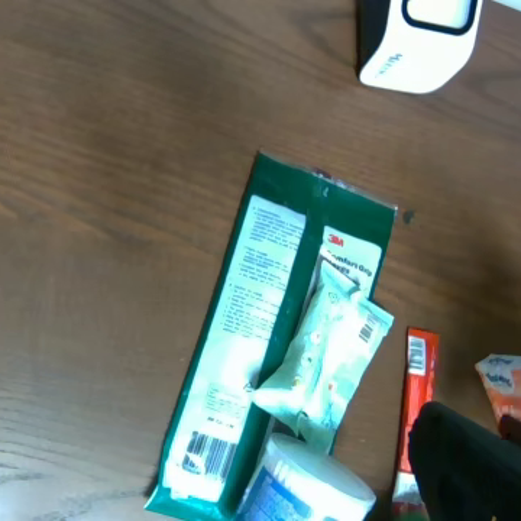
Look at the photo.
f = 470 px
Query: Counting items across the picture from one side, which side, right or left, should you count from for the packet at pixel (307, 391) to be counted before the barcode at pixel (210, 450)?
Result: Right.
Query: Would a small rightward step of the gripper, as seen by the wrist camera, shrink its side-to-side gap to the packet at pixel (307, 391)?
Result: Yes.
